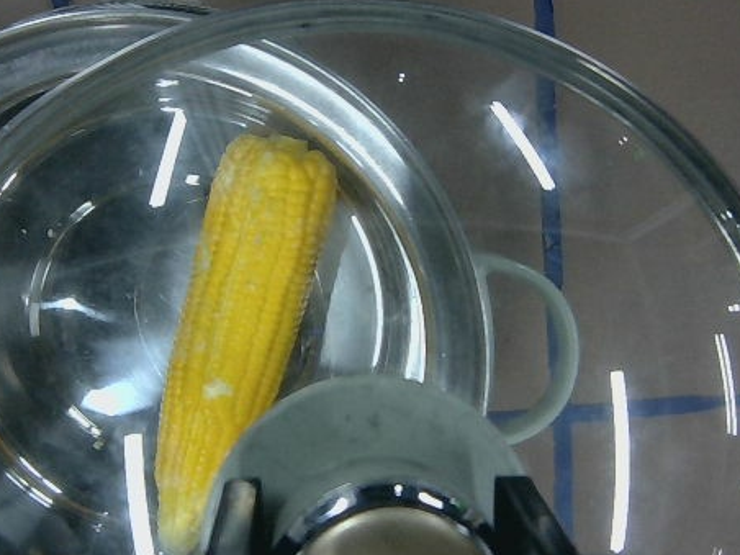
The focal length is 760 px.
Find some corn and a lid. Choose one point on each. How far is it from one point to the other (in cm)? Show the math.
Corn: pixel (243, 328), depth: about 29.9 cm
Lid: pixel (614, 261), depth: about 39.8 cm
Difference in the image plane: about 18.6 cm
Depth difference = 39.8 - 29.9 = 9.9 cm
Straight-line distance = sqrt(difference in the image plane^2 + depth difference^2) = sqrt(18.6^2 + 9.9^2) = 21.1 cm
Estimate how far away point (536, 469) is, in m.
0.41
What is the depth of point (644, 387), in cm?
40.4
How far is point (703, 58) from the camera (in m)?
0.39
